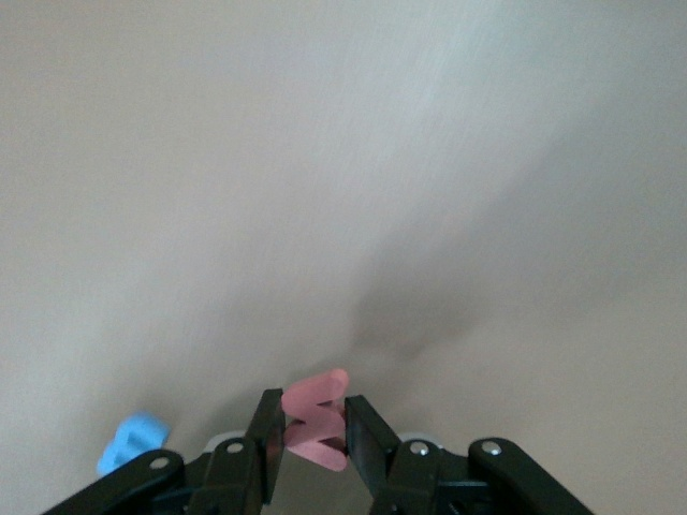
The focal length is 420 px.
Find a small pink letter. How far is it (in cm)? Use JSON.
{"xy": [319, 422], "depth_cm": 15.3}
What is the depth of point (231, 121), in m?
0.206
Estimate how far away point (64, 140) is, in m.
0.211
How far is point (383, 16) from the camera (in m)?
0.198
